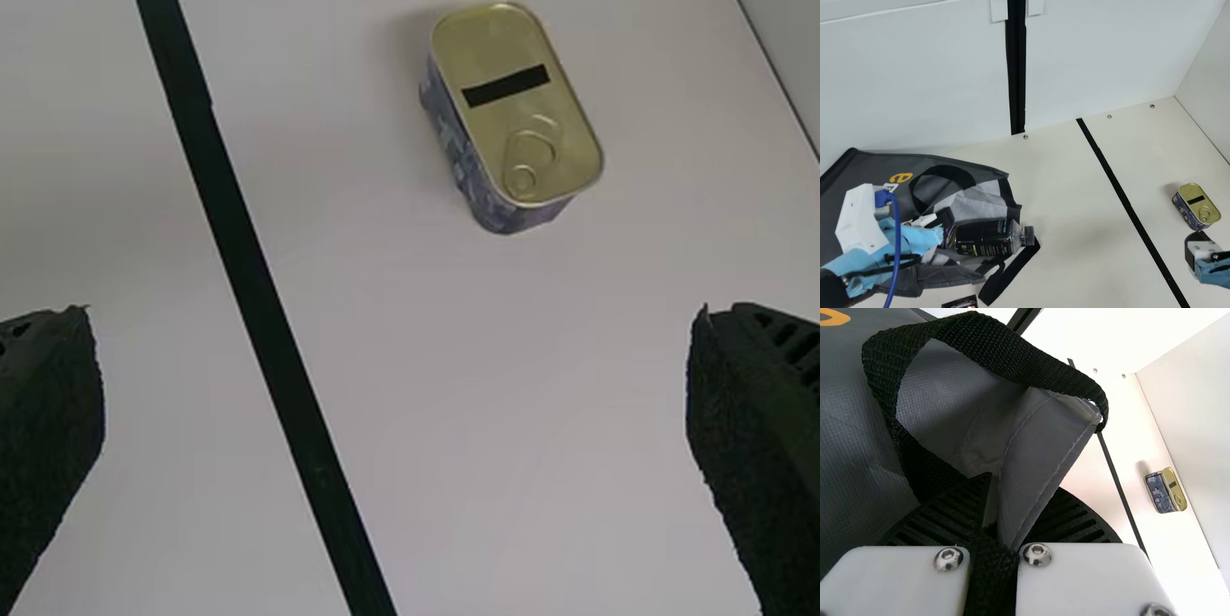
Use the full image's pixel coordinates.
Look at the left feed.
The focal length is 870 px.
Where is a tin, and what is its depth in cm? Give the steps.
Location: (510, 111)
Endpoints: (452, 10), (554, 214)
Size in the image = √((554 − 452)² + (214 − 10)²) = 228 px
True size ≈ 10.5 cm
Distance from the camera = focal length × true size / size in the image = 870 × 10.5 / 228 = 40.1 cm
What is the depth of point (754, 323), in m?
0.106
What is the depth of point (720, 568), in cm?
39.7
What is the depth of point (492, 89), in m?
0.394
